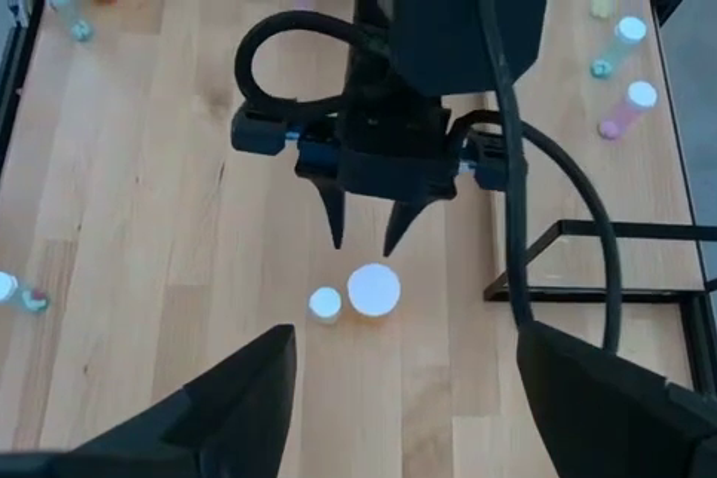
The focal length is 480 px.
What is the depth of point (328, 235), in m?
0.497
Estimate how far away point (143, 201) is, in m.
0.500
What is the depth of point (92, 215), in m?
0.494
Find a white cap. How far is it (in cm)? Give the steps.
Location: (371, 284)
Endpoints: (374, 263), (374, 316)
Span in pixels = 316 - 263 = 53 px
Actual span ≈ 4.6 cm
Distance from the camera = focal length × actual span / span in pixels = 480 × 4.6 / 53 = 41.7 cm
